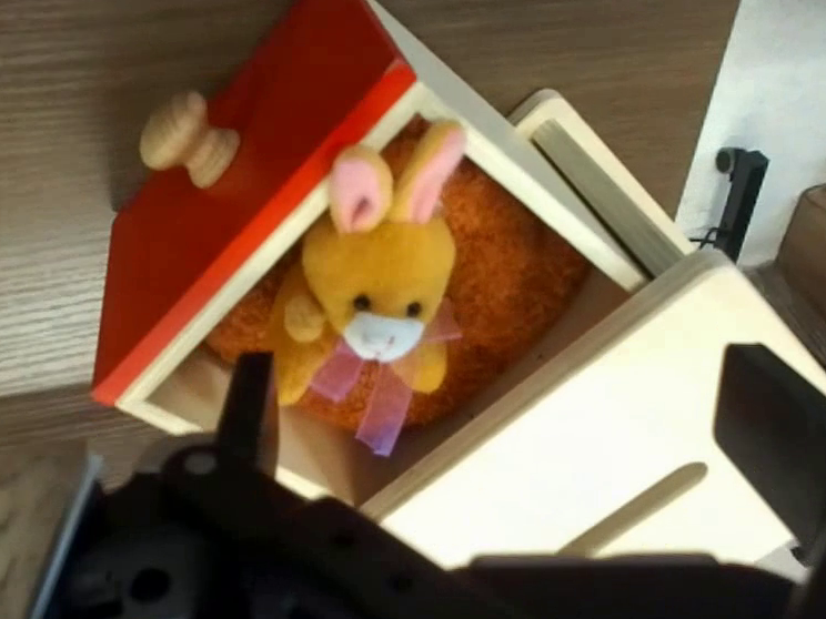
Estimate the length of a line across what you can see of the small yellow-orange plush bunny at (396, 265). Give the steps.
Real span: about 3.7 cm
Edge pixels: (300, 258), (451, 270)
Span in the image = sqrt((451 - 300)^2 + (270 - 258)^2) = 151 px
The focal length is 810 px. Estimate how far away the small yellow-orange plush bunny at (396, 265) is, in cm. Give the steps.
Depth = focal length * real span / span in the image = 810 * 3.7 / 151 = 19.8 cm
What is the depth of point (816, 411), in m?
0.129
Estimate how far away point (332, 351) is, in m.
0.208
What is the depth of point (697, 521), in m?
0.266
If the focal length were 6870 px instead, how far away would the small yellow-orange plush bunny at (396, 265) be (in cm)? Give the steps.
Depth = focal length * real span / span in the image = 6870 * 3.7 / 151 = 168.3 cm
